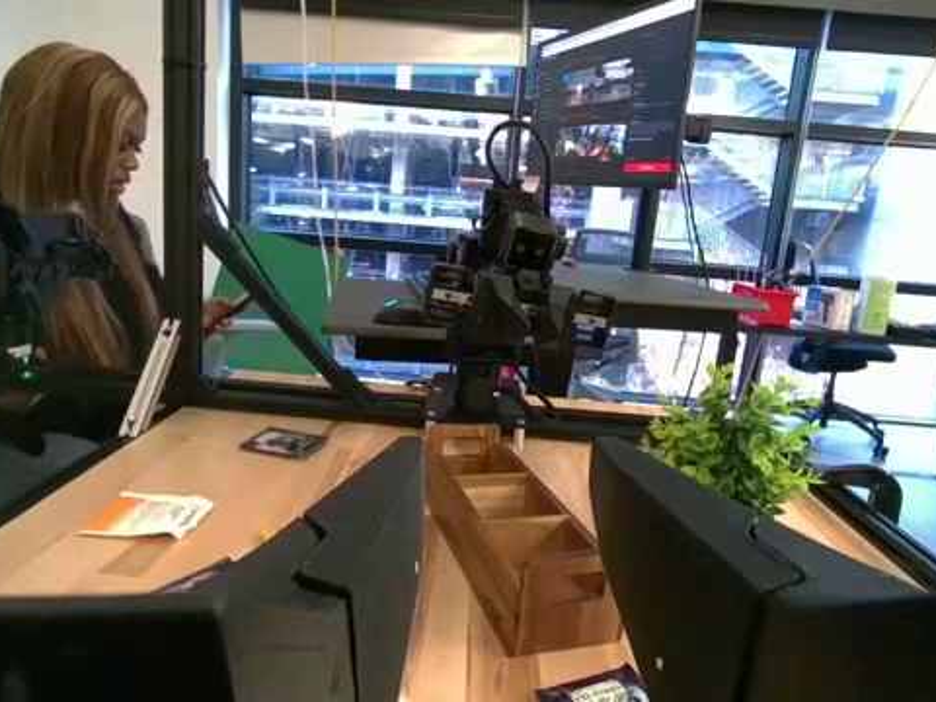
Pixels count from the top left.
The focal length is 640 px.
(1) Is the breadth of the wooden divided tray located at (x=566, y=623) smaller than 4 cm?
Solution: No.
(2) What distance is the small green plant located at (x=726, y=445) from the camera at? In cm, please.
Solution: 43.9 cm.
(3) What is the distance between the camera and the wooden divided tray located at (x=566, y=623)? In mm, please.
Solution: 389 mm.
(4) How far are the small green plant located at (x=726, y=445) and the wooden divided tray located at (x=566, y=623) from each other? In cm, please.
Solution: 16.5 cm.
